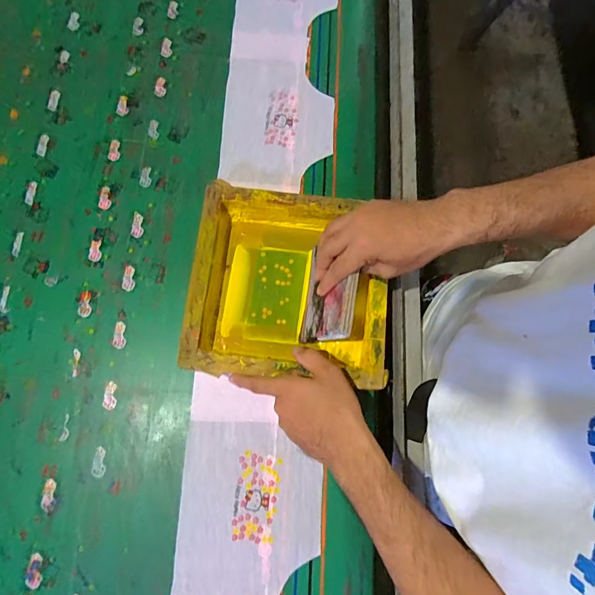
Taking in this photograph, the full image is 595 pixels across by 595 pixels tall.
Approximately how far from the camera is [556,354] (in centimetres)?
26.3

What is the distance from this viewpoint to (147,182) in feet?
1.889

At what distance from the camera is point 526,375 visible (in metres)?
0.287

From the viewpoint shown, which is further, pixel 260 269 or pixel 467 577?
pixel 260 269

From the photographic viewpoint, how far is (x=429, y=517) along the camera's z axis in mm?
363

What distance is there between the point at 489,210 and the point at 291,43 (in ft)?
1.571

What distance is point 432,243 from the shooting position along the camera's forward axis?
1.287ft

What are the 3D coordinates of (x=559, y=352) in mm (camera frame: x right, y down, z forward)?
(175, 37, 261)

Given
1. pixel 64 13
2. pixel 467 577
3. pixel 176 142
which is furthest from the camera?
pixel 64 13

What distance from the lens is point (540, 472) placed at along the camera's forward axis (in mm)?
257

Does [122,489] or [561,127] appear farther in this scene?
[561,127]

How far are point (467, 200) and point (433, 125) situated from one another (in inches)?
68.07

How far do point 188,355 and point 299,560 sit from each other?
27.3 centimetres

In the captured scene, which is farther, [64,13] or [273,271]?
[64,13]

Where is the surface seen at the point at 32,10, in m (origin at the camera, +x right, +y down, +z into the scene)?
(-0.457, -0.495, 0.673)

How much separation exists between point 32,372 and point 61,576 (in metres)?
0.242

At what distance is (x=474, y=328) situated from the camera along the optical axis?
14.82 inches

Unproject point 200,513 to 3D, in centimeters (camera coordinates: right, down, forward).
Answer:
(-11.8, 26.2, 47.3)

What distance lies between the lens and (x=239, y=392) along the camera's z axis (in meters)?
0.502

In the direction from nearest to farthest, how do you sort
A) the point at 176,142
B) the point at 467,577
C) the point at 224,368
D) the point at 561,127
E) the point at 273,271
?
the point at 467,577 < the point at 224,368 < the point at 273,271 < the point at 176,142 < the point at 561,127

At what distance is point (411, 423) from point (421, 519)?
0.525 feet

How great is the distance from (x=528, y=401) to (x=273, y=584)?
0.363 meters

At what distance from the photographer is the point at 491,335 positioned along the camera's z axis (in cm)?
34.2
